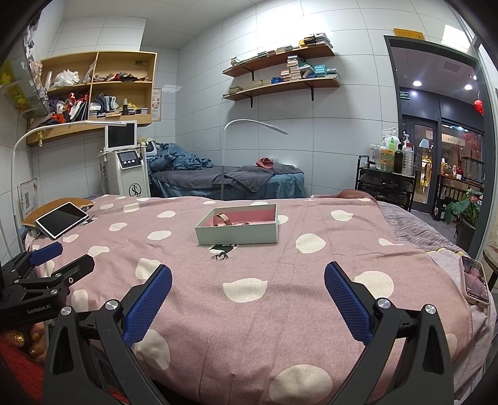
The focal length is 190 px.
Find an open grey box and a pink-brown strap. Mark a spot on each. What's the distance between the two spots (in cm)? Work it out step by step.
Open grey box: pixel (237, 234), depth: about 44.5 cm
Pink-brown strap: pixel (225, 219), depth: about 49.7 cm
Offset across the image: about 4.8 cm
Depth offset = 49.7 - 44.5 = 5.2 cm
Distance = sqrt(offset across the image^2 + depth offset^2) = sqrt(4.8^2 + 5.2^2) = 7.1 cm
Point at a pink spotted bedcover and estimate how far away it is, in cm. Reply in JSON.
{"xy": [280, 265], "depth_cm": 34.1}
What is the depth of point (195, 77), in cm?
225.0
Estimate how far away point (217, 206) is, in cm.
73.4
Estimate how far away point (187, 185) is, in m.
1.58
